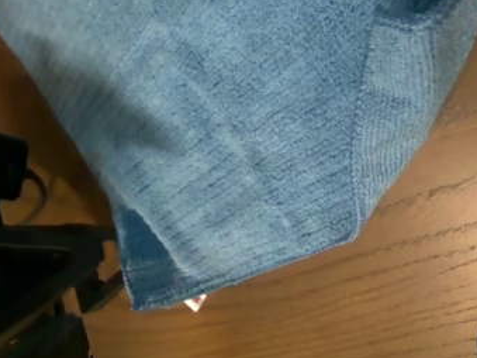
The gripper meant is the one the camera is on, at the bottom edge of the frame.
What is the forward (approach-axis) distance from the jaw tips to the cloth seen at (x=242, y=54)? 14 cm
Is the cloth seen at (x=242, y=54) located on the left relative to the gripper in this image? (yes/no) yes
